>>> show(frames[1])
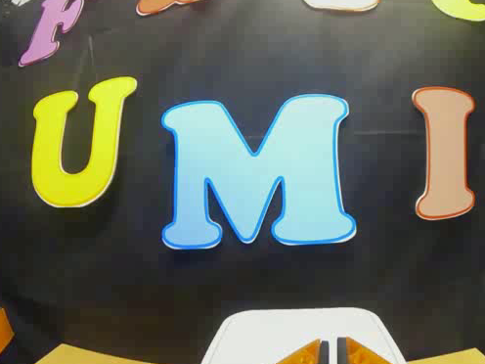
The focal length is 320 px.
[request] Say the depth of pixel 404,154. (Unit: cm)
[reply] Depth: 51.9 centimetres.
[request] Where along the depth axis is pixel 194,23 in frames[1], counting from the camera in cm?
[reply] About 61.3 centimetres from the camera.
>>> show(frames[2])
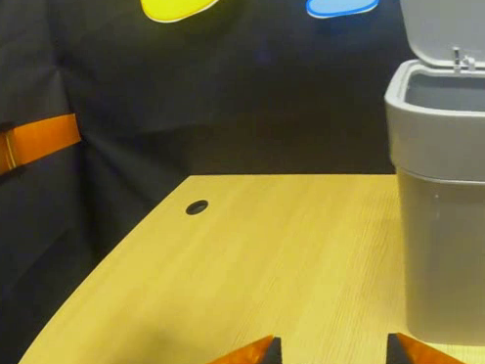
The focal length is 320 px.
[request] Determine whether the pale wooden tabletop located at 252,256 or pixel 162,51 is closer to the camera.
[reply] the pale wooden tabletop located at 252,256
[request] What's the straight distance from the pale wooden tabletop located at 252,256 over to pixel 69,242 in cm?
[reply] Best guess: 79.8 centimetres.
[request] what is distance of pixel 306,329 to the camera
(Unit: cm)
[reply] It's about 33.8 centimetres away.
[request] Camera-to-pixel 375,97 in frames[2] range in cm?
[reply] Approximately 48.2 centimetres.
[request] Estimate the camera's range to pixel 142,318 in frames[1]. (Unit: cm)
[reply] Looks like 60.9 centimetres.
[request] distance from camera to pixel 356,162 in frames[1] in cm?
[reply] I'd say 53.0 centimetres.
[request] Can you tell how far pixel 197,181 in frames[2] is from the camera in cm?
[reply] About 84.2 centimetres.
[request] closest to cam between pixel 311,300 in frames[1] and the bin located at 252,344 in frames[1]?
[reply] The bin located at 252,344 in frames[1] is closer to the camera.
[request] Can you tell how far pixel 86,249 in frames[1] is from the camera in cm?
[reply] Pixel 86,249 in frames[1] sits about 62.3 centimetres away.
